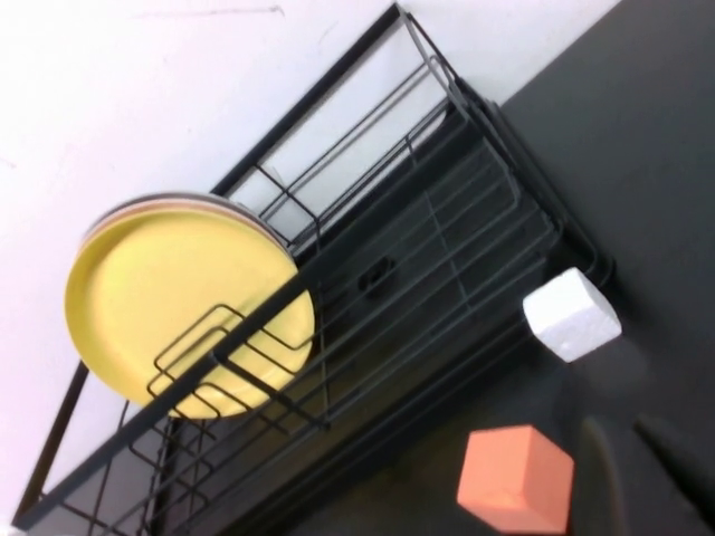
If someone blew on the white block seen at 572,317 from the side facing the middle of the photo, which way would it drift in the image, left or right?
Right.
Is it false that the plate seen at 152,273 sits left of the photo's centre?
No.
